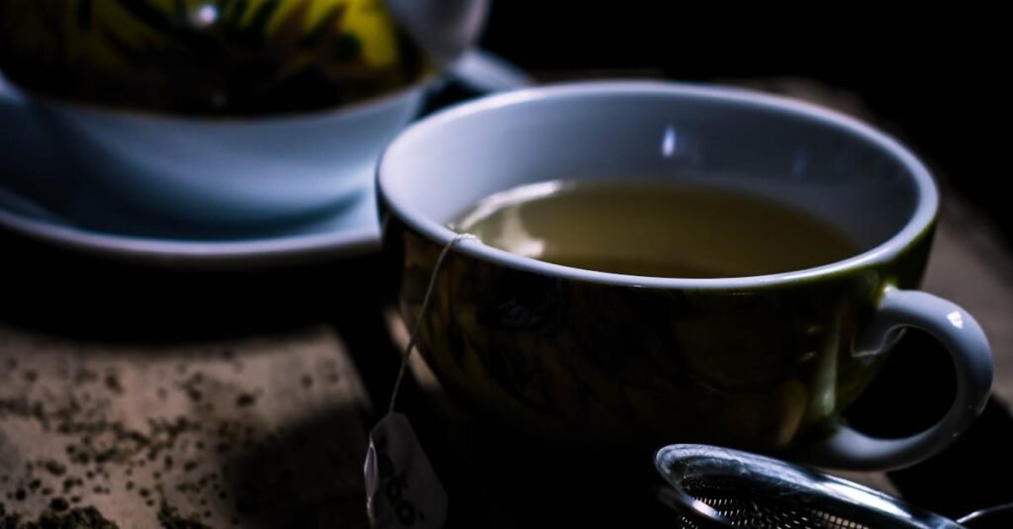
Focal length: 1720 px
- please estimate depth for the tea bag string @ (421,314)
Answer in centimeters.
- Looking through the camera, the tea bag string @ (421,314) is about 30.8 cm away.
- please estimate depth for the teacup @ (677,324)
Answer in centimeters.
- Looking through the camera, the teacup @ (677,324) is about 28.3 cm away.
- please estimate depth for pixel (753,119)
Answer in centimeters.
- Looking through the camera, pixel (753,119) is about 36.4 cm away.
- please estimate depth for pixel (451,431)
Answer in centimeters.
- Looking through the camera, pixel (451,431) is about 33.9 cm away.
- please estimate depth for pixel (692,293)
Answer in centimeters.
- Looking through the camera, pixel (692,293) is about 28.1 cm away.
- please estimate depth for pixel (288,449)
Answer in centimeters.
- Looking through the camera, pixel (288,449) is about 33.5 cm away.
